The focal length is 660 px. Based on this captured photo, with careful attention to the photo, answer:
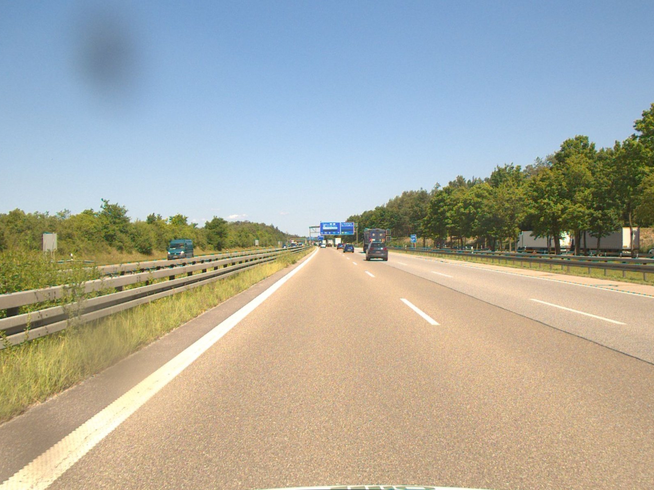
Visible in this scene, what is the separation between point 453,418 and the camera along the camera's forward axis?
19.0ft

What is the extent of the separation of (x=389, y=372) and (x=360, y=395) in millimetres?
1157

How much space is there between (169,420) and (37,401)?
1.50 meters

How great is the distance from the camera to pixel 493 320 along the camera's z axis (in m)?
12.8

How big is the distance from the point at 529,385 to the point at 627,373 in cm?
149

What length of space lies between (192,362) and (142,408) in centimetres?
237

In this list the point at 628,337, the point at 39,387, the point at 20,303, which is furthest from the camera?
the point at 628,337

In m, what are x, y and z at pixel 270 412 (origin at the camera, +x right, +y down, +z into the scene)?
(-0.50, 1.42, 5.91)

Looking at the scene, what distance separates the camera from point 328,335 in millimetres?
10871

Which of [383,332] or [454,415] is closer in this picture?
[454,415]

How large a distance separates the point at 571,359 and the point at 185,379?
4.94m

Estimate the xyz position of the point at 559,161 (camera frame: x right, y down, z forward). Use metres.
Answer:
(25.15, -8.57, 70.60)

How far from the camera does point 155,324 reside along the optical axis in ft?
35.1

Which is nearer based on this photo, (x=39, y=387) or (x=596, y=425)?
(x=596, y=425)

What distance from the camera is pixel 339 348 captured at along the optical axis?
9556 millimetres

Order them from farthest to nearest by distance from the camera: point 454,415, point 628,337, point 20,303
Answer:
point 628,337
point 20,303
point 454,415

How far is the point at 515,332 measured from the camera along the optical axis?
11203 mm

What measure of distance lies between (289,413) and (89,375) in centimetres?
278

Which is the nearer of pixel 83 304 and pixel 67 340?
pixel 67 340

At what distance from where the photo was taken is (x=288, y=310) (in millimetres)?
14755

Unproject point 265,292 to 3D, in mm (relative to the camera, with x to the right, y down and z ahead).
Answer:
(-1805, 1344, 19573)

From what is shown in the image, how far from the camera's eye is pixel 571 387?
686 cm

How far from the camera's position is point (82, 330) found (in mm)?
8363
